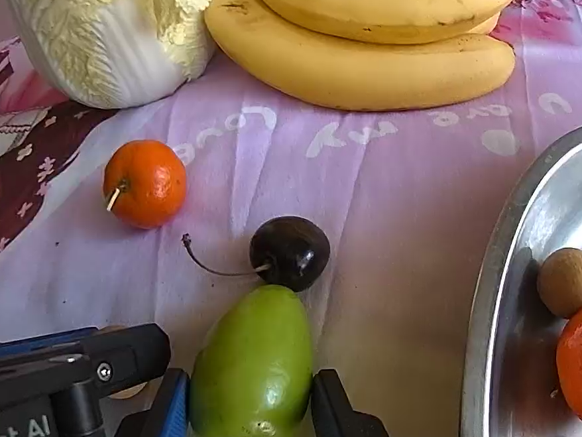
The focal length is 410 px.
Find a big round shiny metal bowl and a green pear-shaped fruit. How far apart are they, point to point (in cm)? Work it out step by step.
Big round shiny metal bowl: at (575, 195), depth ≈ 11.7 cm
Green pear-shaped fruit: at (251, 380), depth ≈ 10.7 cm
Offset in the image plane ≈ 13.8 cm
Depth offset = 11.7 - 10.7 = 1.0 cm
Total distance = sqrt(offset in the image plane^2 + depth offset^2) = sqrt(13.8^2 + 1.0^2) = 13.8 cm
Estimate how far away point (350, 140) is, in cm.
17.6
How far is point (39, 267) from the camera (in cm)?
18.5
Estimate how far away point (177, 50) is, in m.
0.190
